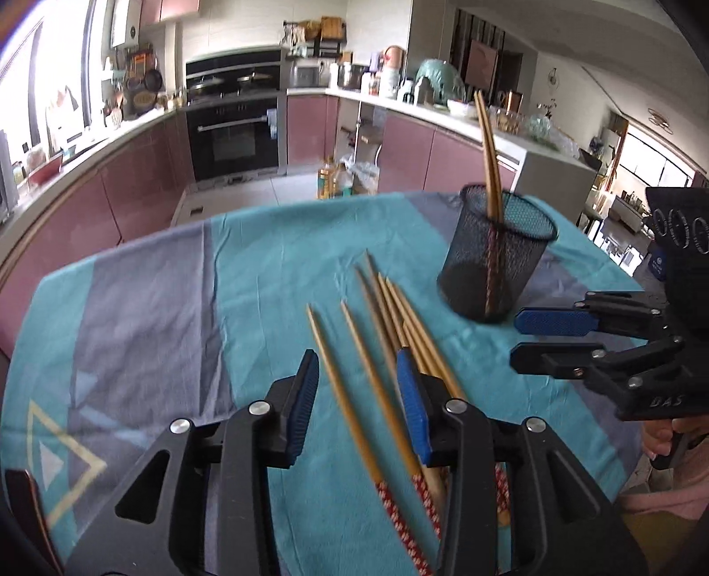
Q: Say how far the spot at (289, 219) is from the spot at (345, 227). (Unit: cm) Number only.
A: 6.5
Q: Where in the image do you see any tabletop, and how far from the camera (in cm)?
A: (155, 288), 20.8 cm
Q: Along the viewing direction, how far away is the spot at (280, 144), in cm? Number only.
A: 193.2
